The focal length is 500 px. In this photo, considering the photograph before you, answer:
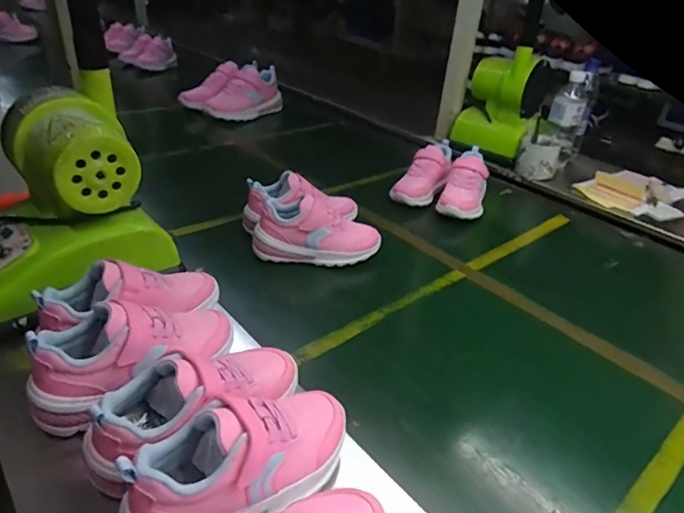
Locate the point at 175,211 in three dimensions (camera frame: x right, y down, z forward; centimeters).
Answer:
(-46.8, -12.6, 140.6)

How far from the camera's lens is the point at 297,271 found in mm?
793

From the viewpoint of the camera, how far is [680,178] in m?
1.552

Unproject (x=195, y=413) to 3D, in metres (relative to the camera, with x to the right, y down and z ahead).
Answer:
(-0.117, 0.125, 0.398)

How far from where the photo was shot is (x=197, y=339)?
52.2cm

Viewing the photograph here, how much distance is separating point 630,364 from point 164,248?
633 mm

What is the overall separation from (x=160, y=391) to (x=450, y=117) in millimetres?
995

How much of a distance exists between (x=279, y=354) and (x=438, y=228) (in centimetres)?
52.5

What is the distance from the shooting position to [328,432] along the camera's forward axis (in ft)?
1.447

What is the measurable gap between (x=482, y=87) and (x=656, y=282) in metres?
0.594

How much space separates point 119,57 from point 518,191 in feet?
4.513

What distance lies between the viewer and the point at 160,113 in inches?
58.63

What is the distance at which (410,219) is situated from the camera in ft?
3.193

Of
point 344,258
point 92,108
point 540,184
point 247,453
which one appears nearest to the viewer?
point 247,453

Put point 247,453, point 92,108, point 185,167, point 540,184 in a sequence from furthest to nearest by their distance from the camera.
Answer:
1. point 185,167
2. point 540,184
3. point 92,108
4. point 247,453

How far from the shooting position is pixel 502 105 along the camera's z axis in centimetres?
111.1

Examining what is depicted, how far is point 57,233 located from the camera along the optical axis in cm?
61.3

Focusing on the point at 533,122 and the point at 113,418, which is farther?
the point at 533,122

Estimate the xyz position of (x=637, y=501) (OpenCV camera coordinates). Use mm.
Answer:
(282, 233, 477)

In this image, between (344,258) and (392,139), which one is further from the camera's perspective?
(392,139)

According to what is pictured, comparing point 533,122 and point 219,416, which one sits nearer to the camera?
point 219,416

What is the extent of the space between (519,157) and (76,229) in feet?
2.860

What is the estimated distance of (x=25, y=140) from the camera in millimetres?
591
